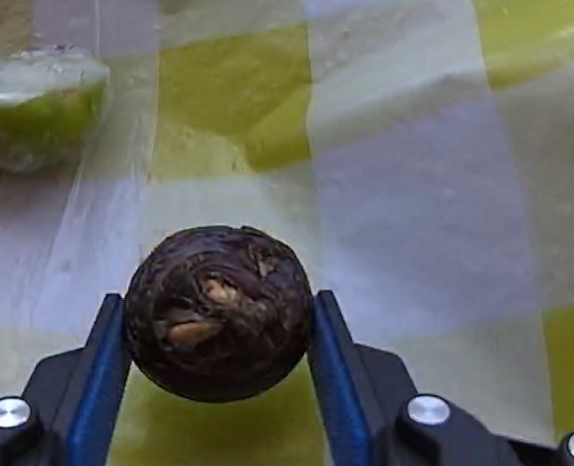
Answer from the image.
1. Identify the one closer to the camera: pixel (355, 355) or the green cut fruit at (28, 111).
Pixel (355, 355), I think.
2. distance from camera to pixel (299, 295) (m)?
Close to 0.116 metres.
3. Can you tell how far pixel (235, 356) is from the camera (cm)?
Its depth is about 10.4 centimetres.
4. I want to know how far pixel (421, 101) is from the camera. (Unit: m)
Around 0.149 metres.
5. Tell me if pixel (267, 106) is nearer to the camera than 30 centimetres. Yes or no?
yes
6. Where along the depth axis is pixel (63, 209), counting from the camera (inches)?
The camera is 6.8 inches from pixel (63, 209).
